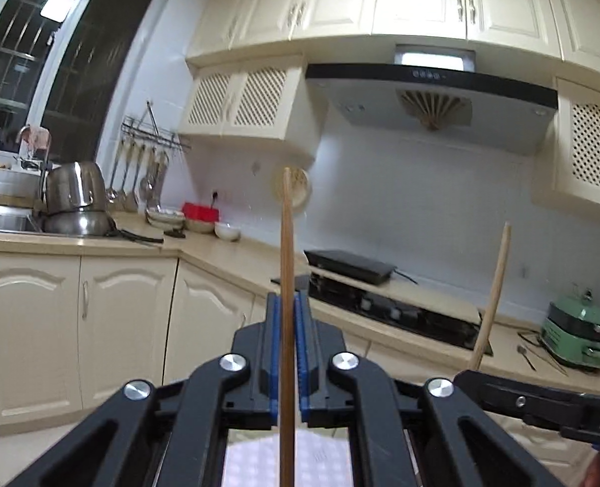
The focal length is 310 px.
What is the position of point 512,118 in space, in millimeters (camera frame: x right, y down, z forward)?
(735, -411, 802)

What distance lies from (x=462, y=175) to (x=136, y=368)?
1.663 m

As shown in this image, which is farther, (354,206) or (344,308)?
(354,206)

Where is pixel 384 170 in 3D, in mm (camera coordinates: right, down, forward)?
(402, -339, 1387)

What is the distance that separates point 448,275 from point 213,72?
162.5 centimetres

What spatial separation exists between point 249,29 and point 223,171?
0.889 m

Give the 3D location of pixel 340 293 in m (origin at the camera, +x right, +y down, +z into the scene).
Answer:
(0.143, 0.175, 1.065)

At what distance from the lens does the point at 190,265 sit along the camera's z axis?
1158 mm

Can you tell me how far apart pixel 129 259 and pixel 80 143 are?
80.3 cm

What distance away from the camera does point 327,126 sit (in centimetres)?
151.9

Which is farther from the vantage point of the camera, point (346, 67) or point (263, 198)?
point (263, 198)

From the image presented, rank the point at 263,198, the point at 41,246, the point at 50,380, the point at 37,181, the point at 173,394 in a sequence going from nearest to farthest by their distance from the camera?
1. the point at 173,394
2. the point at 41,246
3. the point at 50,380
4. the point at 37,181
5. the point at 263,198

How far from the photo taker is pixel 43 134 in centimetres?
84.6

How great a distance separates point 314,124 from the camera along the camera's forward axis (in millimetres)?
1445

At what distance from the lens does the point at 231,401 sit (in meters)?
0.067

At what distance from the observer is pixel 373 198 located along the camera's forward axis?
1413mm

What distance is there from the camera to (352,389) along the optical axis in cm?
7.2

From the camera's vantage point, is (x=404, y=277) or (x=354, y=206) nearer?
(x=404, y=277)

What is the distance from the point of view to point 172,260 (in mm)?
1171

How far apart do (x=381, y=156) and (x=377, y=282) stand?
27.61 inches

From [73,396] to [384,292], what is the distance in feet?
4.011

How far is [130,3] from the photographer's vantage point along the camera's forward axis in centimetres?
111.0

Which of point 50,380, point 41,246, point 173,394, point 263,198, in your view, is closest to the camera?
point 173,394
